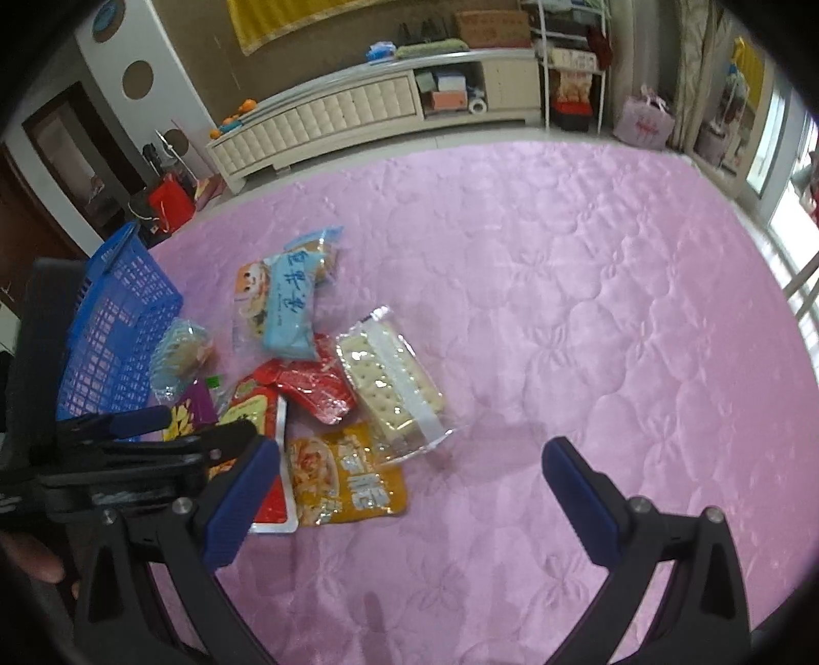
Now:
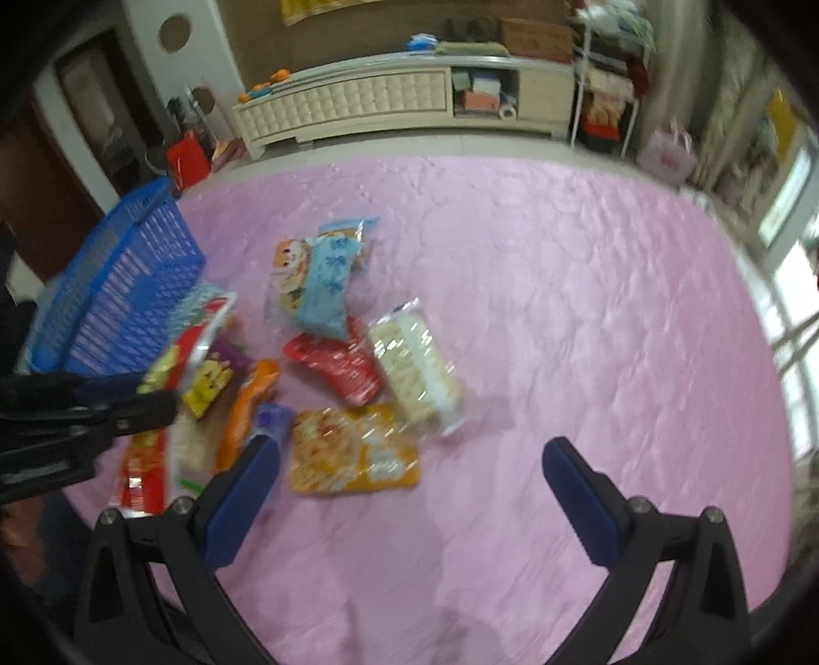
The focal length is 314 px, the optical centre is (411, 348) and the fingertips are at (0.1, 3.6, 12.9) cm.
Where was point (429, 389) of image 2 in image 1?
[405, 401]
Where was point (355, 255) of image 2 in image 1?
[317, 268]
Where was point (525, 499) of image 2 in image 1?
[532, 513]
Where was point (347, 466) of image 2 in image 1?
[330, 496]
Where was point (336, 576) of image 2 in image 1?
[333, 611]
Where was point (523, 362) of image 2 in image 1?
[513, 356]
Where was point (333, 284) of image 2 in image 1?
[294, 301]
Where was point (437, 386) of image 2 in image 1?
[415, 397]
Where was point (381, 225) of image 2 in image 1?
[345, 234]
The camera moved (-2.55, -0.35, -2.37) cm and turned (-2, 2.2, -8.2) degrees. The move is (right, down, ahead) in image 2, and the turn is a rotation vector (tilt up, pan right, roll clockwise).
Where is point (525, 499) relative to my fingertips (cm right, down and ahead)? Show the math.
Match in image 1: (532, 513)
Lens distortion: too large to triangulate
Depth by eye: about 17.2 cm
Right of the camera: about 7.2 cm
Down from the camera: about 9.5 cm
Offset = (right, down, depth) - fingertips = (7.2, 9.5, 17.2) - (0.1, 3.6, 12.9) = (7.1, 5.9, 4.3) cm
Between the fingers? no
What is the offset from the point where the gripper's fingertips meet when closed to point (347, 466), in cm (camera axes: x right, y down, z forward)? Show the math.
Match in image 1: (330, 496)
Lens distortion: too large to triangulate
Depth by eye: about 19.4 cm
Right of the camera: about -4.2 cm
Down from the camera: about 7.9 cm
Offset = (right, down, depth) - fingertips = (-4.2, 7.9, 19.4) - (0.1, 3.6, 12.9) = (-4.3, 4.3, 6.5) cm
Between the fingers? no
